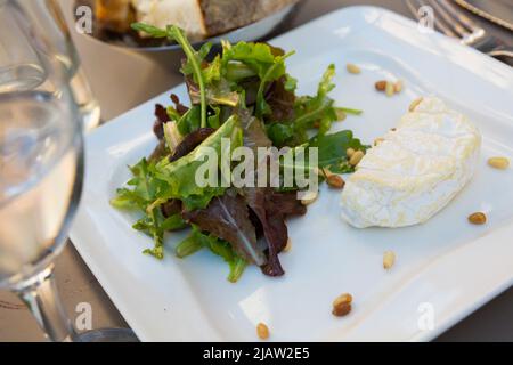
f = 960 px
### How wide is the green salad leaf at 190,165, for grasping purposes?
around 2.9 cm

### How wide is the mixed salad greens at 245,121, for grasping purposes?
around 11.3 cm

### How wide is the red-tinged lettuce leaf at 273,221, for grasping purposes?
around 2.5 cm

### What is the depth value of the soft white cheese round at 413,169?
around 52.1 cm

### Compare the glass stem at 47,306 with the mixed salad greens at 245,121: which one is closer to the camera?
the glass stem

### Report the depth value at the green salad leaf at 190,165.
around 50.9 cm

